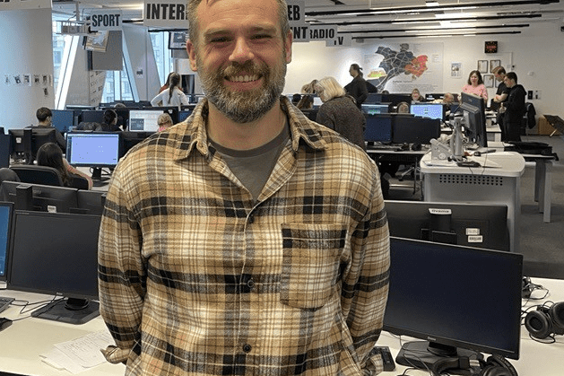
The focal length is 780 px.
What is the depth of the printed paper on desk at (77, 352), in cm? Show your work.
Edges: (41, 360), (112, 337)
True span ~ 27.2 cm
Span in pixels = sqrt((112 - 41)**2 + (360 - 337)**2) = 75 px
Depth = focal length * true span / span in pixels = 780 * 27.2 / 75 = 282.9 cm
